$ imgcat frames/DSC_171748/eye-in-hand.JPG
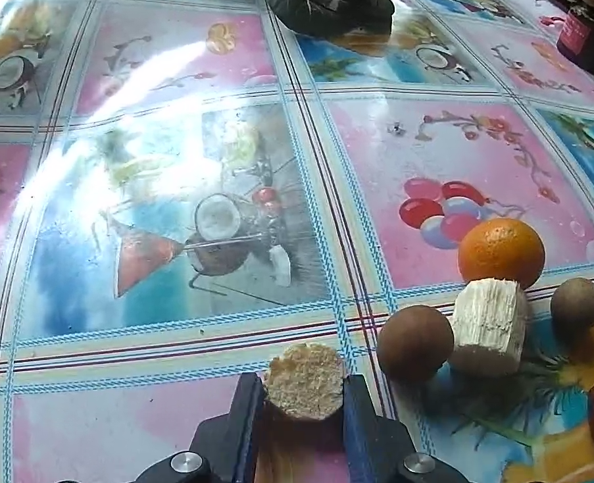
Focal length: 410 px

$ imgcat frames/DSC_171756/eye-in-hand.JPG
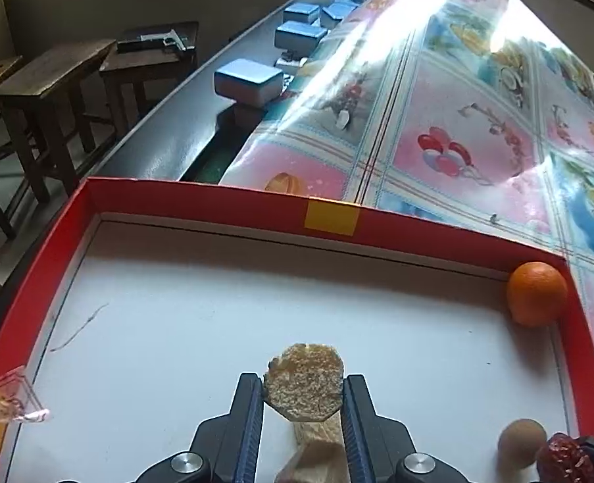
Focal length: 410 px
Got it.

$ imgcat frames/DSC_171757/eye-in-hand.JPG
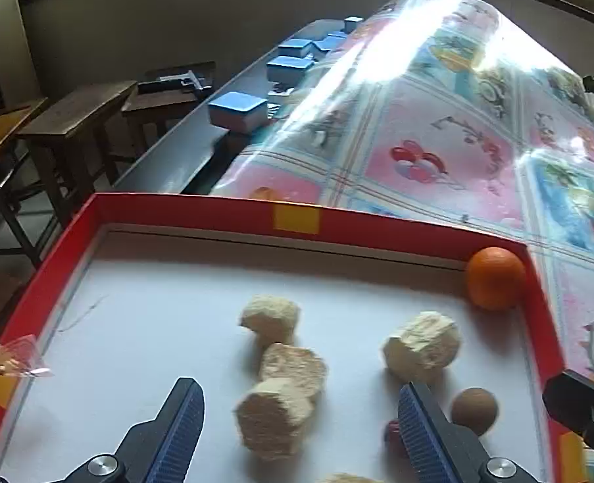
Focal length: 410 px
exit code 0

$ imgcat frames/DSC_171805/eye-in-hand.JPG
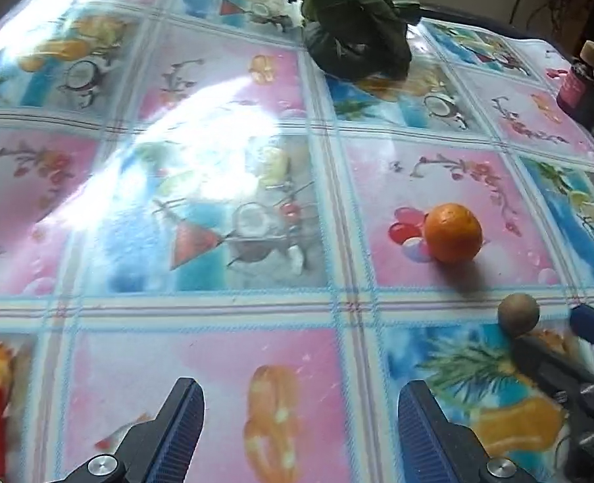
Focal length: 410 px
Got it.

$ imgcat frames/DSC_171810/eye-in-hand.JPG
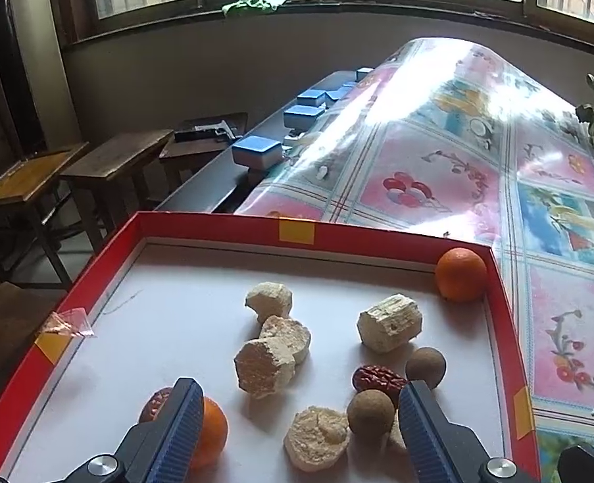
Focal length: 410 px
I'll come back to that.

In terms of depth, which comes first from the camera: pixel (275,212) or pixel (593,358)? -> Pixel (593,358).
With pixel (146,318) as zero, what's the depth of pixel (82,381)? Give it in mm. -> -41 mm.
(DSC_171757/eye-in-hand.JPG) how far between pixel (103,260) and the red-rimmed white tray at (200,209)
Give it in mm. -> 66 mm.
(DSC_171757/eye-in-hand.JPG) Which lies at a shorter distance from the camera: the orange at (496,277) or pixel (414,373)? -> Pixel (414,373).
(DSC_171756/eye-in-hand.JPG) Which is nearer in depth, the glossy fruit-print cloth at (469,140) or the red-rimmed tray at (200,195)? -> The red-rimmed tray.
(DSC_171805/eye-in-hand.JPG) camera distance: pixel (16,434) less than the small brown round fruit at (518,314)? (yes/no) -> Yes.
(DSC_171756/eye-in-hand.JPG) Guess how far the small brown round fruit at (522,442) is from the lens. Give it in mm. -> 129 mm.
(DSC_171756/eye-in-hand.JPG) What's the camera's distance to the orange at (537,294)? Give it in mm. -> 173 mm.
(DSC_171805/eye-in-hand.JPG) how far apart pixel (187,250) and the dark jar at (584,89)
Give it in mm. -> 432 mm.
